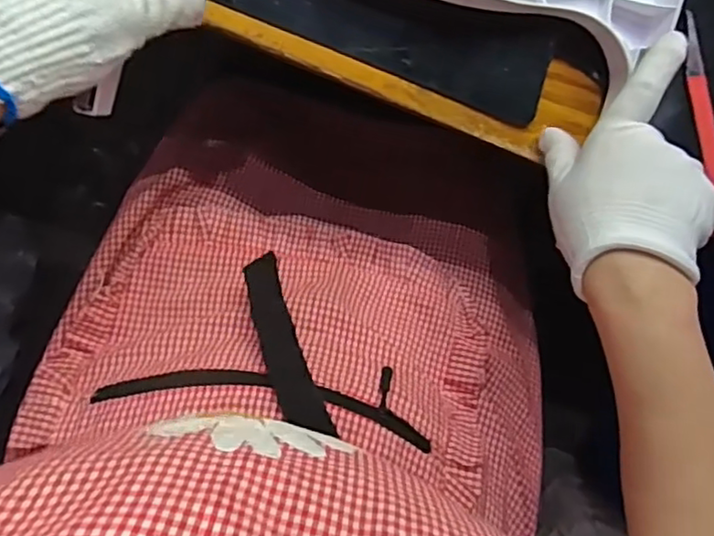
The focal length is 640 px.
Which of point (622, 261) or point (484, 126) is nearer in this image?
point (622, 261)

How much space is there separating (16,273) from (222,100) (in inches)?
17.29

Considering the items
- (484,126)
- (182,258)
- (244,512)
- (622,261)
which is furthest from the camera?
(182,258)

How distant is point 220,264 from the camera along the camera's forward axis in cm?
49.4

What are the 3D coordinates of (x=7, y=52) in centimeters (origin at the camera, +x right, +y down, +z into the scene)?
(-14.9, -9.4, 28.3)

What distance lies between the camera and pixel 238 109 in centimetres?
56.6

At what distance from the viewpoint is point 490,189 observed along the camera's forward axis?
1.988 ft

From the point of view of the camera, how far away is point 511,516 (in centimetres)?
45.9

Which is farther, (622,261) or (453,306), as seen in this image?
(453,306)

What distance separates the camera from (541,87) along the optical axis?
1.317ft

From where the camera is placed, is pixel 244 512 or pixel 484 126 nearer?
pixel 244 512

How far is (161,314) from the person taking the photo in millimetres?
474

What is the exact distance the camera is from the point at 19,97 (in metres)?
0.292

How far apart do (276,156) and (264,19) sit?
0.635 ft

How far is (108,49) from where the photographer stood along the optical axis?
0.317 metres

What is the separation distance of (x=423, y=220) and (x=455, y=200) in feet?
0.212

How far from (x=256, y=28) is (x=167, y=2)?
0.198 feet

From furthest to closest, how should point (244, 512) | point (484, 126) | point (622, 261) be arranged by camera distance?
1. point (484, 126)
2. point (622, 261)
3. point (244, 512)

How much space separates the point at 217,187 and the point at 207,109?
8.4cm

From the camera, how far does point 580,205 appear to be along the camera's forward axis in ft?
1.133

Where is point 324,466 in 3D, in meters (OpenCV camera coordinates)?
(-0.012, 0.079, 0.271)

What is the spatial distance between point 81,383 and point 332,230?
0.208 m

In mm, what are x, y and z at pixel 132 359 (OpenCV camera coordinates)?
(-147, 58, 449)
